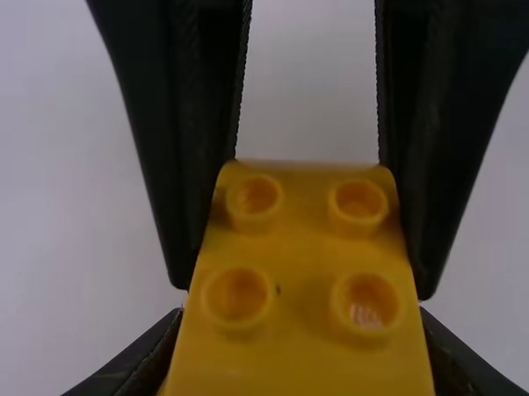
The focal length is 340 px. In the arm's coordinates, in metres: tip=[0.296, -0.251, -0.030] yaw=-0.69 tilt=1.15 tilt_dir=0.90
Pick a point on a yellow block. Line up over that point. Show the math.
Yellow block: pixel (301, 320)
Going straight down, the gripper lands at: (290, 329)
Gap right in the picture ≈ 0.004 m
Gap up in the picture ≈ -0.015 m, ignoring height (the point only appears above the landing spot because of the viewpoint)
Picture right, in the arm's axes = (cos(yaw), sin(yaw)) = (cos(-0.69), sin(-0.69)) = (0.771, -0.637)
Picture up, in the arm's axes = (-sin(yaw), cos(yaw)) = (0.637, 0.771)
Move = gap right · picture right + gap up · picture up = 0.004 · (0.771, -0.637) + (-0.015) · (0.637, 0.771) = (-0.006, -0.014) m
Goal = tip + move = (0.296, -0.251) + (-0.006, -0.014) = (0.290, -0.265) m
Distance to move = √((-0.006)² + (-0.014)²) = 0.015 m
Already lined up (within 0.02 m)? 0.015 < 0.02, so yes
